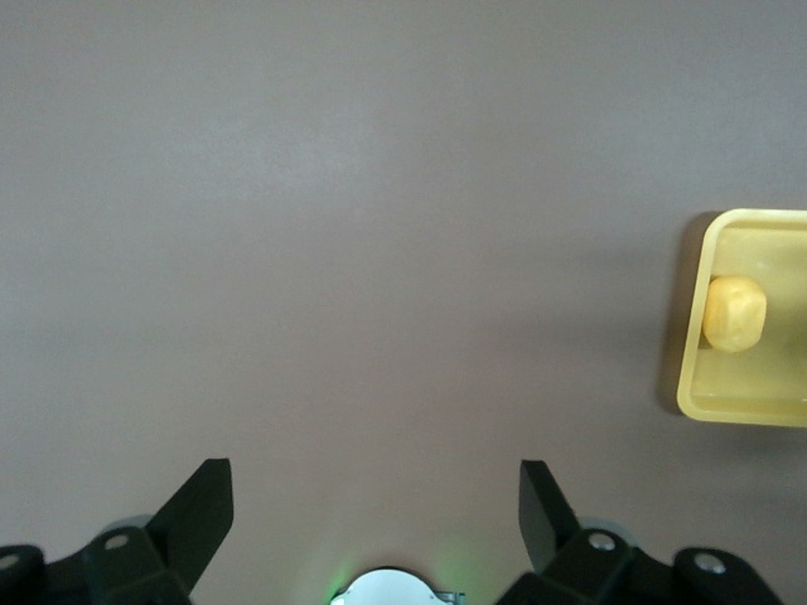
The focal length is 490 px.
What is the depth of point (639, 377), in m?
0.624
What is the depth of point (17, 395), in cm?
72.1
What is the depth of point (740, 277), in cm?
57.1
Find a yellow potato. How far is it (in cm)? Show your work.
Position in the image: (735, 311)
Edges: (729, 352), (740, 276)
Span in pixels = sqrt((740 - 729)**2 + (352 - 276)**2) = 77 px
Actual span ~ 9.0 cm
Distance from the camera = focal length * actual span / span in pixels = 490 * 9.0 / 77 = 57.3 cm
